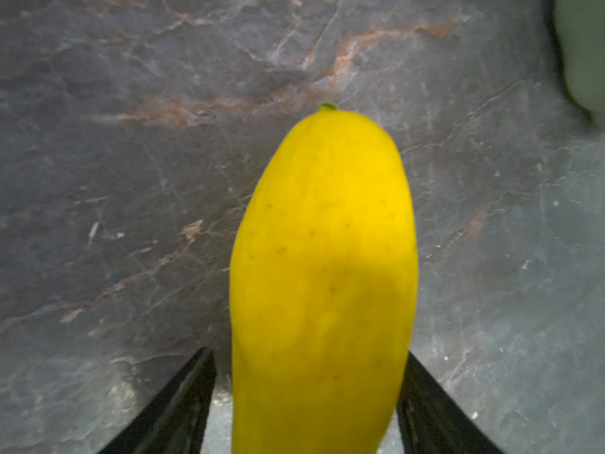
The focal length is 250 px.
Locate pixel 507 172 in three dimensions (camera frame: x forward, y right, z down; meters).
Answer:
(0.155, 0.125, -0.031)

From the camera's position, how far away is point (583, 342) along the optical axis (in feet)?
0.654

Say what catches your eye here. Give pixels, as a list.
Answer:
- yellow fruit (322, 243)

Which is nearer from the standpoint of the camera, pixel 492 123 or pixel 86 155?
pixel 86 155

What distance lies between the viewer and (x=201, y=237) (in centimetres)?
9.8

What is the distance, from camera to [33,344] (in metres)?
0.083

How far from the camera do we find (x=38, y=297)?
0.270 feet

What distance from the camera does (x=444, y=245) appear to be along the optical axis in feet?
0.466

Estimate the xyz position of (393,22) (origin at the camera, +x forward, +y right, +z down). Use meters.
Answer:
(0.119, 0.044, -0.092)

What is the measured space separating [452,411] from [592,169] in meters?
0.228

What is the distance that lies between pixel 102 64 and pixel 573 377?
1.104 ft

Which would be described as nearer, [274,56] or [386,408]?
[386,408]

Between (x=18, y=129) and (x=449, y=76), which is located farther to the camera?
(x=449, y=76)

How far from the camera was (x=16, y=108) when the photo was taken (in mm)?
77

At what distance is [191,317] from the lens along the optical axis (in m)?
0.099

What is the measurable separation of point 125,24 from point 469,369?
0.751 feet

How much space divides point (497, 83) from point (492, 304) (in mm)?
124

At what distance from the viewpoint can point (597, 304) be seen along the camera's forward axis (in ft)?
0.664
